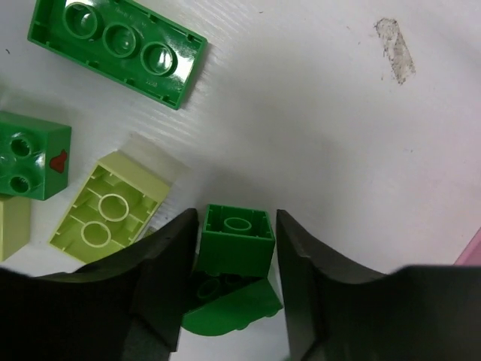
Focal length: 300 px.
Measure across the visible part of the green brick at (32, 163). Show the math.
Real size ~ 3.5 cm
Edges: (30, 198), (36, 118)
Size in pixels = sqrt((36 - 30)**2 + (198 - 118)**2) = 80 px
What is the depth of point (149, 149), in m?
0.142
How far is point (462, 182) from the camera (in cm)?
15.6
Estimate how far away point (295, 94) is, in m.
0.138
